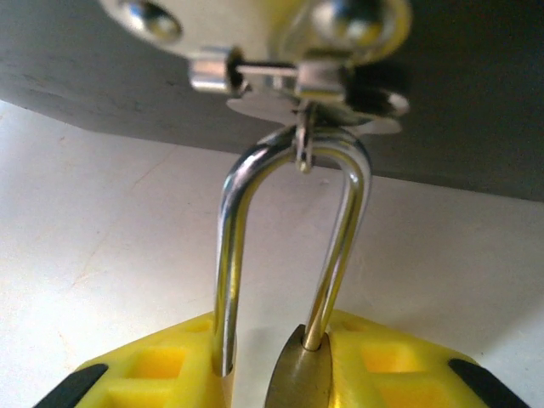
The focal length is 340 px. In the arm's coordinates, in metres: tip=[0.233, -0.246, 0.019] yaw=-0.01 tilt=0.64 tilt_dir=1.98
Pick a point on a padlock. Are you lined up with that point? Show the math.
Padlock: at (299, 377)
Spot straight below the gripper: (285, 322)
Error right in the picture ≈ 0.010 m
Error up in the picture ≈ -0.007 m
Picture right, in the arm's axes = (cos(yaw), sin(yaw)) = (cos(-0.01), sin(-0.01)) = (1.000, -0.010)
Picture up, in the arm's axes = (-sin(yaw), cos(yaw)) = (0.010, 1.000)
Move = error right * picture right + error up * picture up = 0.010 * (1.000, -0.010) + (-0.007) * (0.010, 1.000) = (0.010, -0.007) m
Target = tip + move = (0.233, -0.246) + (0.010, -0.007) = (0.243, -0.253) m
Length of the move = sqrt(0.010^2 + (-0.007)^2) = 0.012 m
Lined up (within 0.02 m)? 0.012 < 0.02, so yes
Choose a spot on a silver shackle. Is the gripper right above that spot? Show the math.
Silver shackle: at (228, 256)
Spot straight below the gripper: (285, 322)
Error right in the picture ≈ 0.003 m
Error up in the picture ≈ 0.021 m
Picture right, in the arm's axes = (cos(yaw), sin(yaw)) = (cos(-0.01), sin(-0.01)) = (1.000, -0.010)
Picture up, in the arm's axes = (-sin(yaw), cos(yaw)) = (0.010, 1.000)
Move = error right * picture right + error up * picture up = 0.003 * (1.000, -0.010) + 0.021 * (0.010, 1.000) = (0.003, 0.021) m
Target = tip + move = (0.233, -0.246) + (0.003, 0.021) = (0.236, -0.225) m
Length of the move = sqrt(0.003^2 + 0.021^2) = 0.021 m
Lined up (within 0.02 m)? 0.021 >= 0.02, so no
